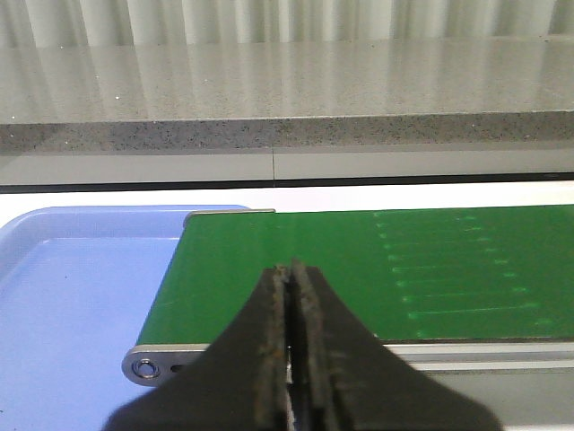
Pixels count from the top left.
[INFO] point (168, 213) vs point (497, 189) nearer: Point (168, 213)
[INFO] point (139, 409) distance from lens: 55mm
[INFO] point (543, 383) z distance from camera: 264mm
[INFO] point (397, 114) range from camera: 532mm
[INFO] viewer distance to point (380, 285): 292mm
